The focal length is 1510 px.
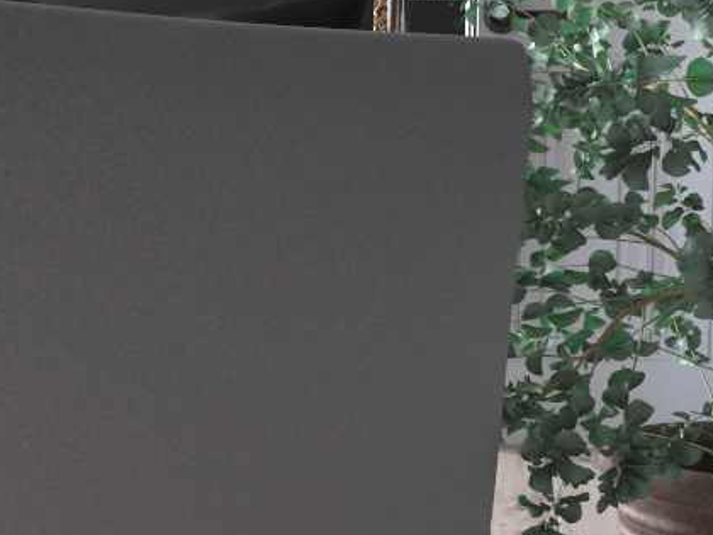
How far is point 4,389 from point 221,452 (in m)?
0.20

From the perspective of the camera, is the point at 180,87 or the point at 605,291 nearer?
the point at 180,87

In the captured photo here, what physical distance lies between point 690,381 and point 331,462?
2.48 metres

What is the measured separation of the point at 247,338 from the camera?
114 centimetres

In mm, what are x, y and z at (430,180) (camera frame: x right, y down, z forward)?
(62, -73, 1265)

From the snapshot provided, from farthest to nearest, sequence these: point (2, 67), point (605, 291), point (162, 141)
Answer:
1. point (605, 291)
2. point (162, 141)
3. point (2, 67)

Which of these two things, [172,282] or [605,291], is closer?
[172,282]

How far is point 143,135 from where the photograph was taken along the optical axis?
41.4 inches

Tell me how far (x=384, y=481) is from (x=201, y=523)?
197 millimetres

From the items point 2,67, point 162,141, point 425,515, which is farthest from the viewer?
point 425,515

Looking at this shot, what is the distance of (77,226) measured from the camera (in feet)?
3.34

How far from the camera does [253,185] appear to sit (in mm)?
1125

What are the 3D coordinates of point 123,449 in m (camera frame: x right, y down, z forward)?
(-0.17, 0.13, 1.07)

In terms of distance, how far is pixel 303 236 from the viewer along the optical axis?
1164mm

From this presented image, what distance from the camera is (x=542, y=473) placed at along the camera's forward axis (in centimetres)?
145

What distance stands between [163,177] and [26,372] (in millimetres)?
170

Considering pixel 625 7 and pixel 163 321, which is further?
pixel 625 7

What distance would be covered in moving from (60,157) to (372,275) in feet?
1.04

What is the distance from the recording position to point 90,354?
104 cm

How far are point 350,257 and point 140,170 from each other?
0.22 m

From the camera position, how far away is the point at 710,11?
1.21 metres

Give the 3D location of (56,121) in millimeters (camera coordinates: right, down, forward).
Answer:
(-202, -98, 1002)

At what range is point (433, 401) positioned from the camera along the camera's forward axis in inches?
51.5
